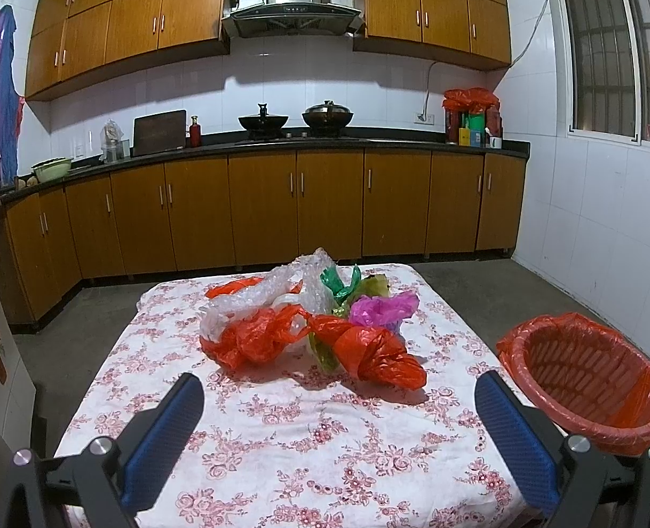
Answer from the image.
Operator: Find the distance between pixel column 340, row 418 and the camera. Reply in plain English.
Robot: 0.3 metres.
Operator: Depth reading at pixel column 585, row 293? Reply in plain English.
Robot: It's about 1.4 metres away.
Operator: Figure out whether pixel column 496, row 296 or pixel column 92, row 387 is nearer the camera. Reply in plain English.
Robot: Pretty sure it's pixel column 92, row 387.
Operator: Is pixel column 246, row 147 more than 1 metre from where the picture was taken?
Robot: yes
